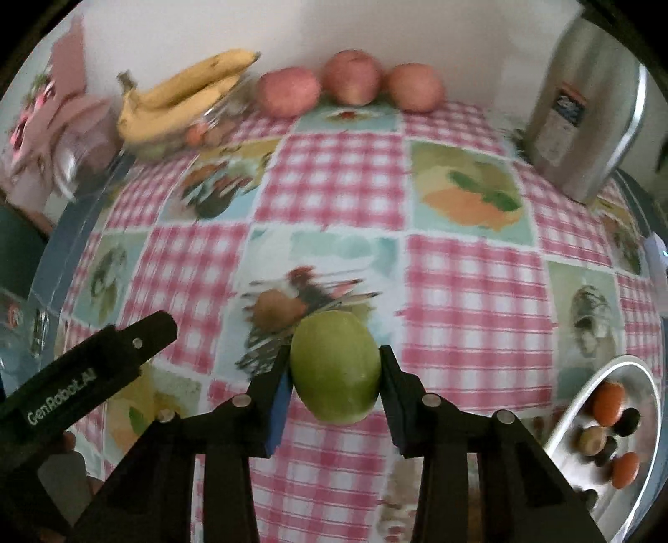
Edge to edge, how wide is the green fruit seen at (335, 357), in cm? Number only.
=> 4
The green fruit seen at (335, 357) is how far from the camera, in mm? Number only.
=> 93
